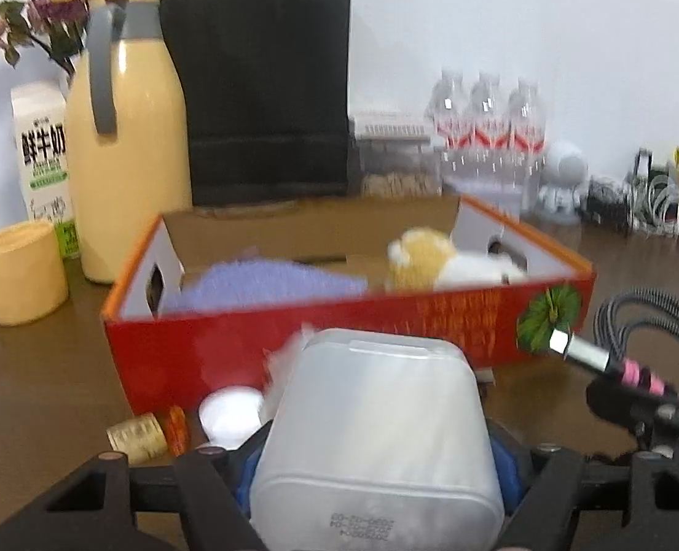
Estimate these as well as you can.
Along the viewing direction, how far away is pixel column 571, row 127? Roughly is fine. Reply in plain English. By my estimate, pixel column 571, row 127 is 0.70 m from the camera.
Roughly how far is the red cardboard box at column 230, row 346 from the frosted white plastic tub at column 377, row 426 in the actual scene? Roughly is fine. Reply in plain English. The direct distance between the red cardboard box at column 230, row 346 and the frosted white plastic tub at column 377, row 426 works out to 0.16 m.
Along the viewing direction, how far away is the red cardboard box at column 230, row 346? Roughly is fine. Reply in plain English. Seen from the camera, the red cardboard box at column 230, row 346 lies at a depth of 0.25 m.
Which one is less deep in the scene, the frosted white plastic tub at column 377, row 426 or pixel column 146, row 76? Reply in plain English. Of the frosted white plastic tub at column 377, row 426 and pixel column 146, row 76, the one in front from the camera's view is the frosted white plastic tub at column 377, row 426.
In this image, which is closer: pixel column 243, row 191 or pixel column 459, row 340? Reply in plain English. Of pixel column 243, row 191 and pixel column 459, row 340, the camera is closer to pixel column 459, row 340.
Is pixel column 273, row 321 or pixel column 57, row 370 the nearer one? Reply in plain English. Between pixel column 273, row 321 and pixel column 57, row 370, the lens is nearest to pixel column 273, row 321.
